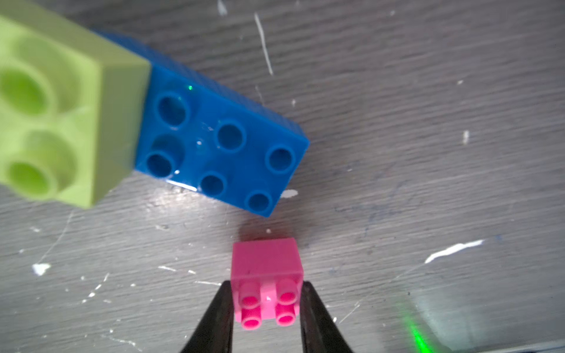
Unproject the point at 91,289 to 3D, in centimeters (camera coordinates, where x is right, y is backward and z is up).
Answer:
(-10.7, -11.6, -6.1)

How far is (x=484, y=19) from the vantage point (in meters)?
0.067

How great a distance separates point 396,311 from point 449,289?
0.126 ft

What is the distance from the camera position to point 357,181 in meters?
0.094

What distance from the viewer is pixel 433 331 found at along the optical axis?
0.167 m

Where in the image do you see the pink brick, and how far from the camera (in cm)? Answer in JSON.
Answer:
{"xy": [265, 262], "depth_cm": 9.4}

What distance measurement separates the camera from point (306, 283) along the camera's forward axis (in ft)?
0.295

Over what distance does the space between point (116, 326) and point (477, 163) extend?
0.757 ft

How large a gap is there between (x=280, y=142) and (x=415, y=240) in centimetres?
10.7

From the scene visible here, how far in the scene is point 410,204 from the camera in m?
0.102

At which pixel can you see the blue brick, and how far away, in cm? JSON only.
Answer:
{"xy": [219, 143], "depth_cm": 5.7}

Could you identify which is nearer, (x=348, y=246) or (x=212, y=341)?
(x=212, y=341)

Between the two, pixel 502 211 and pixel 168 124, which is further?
pixel 502 211

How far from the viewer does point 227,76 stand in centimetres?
7.0

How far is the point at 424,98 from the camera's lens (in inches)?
3.07

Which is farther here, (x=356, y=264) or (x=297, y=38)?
(x=356, y=264)

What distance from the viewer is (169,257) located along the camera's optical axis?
109 mm

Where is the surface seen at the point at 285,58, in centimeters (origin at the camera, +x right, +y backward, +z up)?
(0.5, -6.9, 3.9)

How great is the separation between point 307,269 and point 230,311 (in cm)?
5.2
